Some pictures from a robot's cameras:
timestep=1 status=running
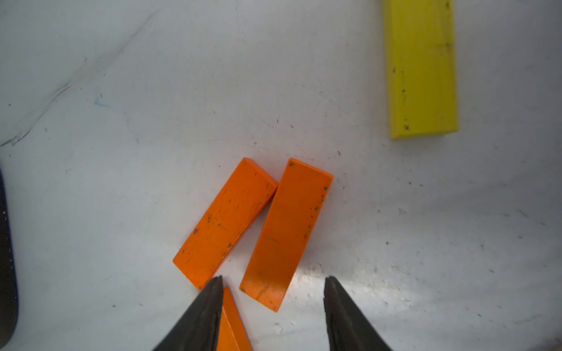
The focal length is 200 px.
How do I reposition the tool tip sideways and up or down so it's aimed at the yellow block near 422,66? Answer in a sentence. The offset is 0.077 meters right and 0.089 meters up.
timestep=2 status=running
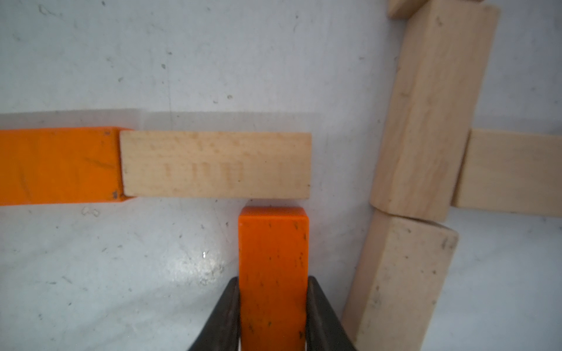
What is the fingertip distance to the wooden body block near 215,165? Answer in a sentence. The gap is 0.061 meters.
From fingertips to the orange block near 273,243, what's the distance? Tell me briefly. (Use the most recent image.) Roughly 0.029 meters.
